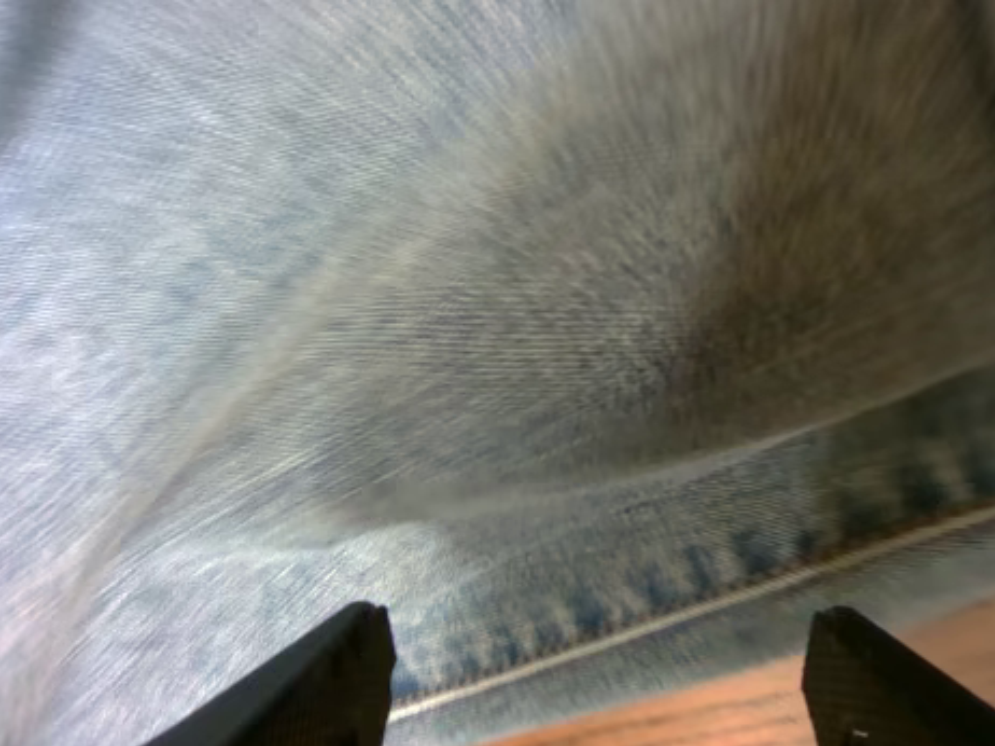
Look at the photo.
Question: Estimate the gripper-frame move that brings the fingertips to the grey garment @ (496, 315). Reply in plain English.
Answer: The fingertips need to go 0.016 m left, 0.035 m up and 0.032 m forward.

